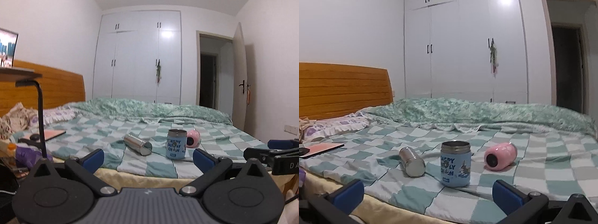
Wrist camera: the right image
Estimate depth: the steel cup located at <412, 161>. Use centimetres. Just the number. 58.2
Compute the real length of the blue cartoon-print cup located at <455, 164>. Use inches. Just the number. 5.2
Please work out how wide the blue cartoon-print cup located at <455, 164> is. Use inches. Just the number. 3.1
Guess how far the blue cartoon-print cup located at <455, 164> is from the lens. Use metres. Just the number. 0.488
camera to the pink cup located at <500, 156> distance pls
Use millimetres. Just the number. 590
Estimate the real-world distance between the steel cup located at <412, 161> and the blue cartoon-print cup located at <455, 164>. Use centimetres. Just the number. 15.0
